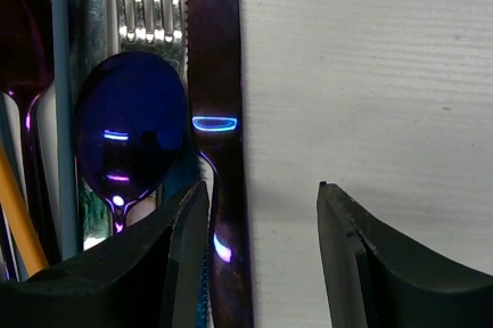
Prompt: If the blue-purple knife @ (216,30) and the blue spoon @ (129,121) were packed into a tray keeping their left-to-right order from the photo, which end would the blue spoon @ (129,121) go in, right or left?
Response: Left

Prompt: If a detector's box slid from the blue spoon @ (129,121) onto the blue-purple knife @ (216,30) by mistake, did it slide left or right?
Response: Right

